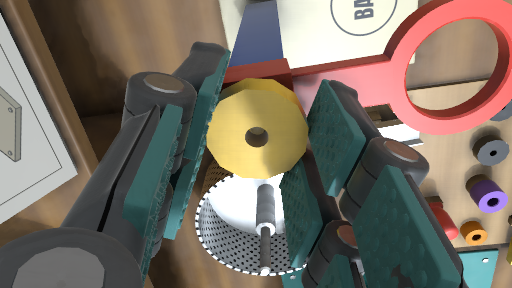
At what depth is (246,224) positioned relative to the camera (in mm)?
444

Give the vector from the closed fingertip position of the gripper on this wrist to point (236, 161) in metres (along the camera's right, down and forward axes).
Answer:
(-0.008, 0.006, 0.011)

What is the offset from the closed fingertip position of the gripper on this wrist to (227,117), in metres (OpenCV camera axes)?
(-0.010, -0.010, 0.002)

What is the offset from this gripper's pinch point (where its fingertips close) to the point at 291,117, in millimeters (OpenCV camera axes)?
(12, -10, 1)

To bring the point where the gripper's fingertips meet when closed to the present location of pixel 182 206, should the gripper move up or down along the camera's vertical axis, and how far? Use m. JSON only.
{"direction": "down", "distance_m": 0.017}

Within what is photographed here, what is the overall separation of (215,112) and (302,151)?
0.115 ft

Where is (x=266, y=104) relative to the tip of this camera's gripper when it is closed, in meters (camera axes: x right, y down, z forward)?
(0.003, -0.014, -0.001)

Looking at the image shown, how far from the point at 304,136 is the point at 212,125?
0.110 ft

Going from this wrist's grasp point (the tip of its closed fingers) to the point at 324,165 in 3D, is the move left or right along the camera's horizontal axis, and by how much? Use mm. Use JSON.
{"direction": "right", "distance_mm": 20}

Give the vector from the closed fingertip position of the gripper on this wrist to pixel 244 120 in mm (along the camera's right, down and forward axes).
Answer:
(-4, -9, 2)

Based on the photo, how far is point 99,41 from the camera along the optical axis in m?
0.341

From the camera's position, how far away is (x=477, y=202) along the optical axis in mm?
378

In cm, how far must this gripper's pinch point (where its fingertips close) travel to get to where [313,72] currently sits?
4.6

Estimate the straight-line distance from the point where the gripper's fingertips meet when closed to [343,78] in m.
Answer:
0.053

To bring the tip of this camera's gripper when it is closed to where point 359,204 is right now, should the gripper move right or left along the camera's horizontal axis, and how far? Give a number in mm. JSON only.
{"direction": "right", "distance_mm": 26}

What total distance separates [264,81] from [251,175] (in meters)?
0.037

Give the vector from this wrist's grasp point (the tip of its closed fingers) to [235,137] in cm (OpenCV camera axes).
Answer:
(-0.8, -0.3, 0.6)

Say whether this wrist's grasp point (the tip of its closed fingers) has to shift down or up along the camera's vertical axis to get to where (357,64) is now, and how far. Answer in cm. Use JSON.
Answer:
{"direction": "up", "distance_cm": 3.4}

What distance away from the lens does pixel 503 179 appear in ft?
1.305

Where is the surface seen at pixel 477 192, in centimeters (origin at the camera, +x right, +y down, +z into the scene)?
(22.8, 5.0, 38.0)
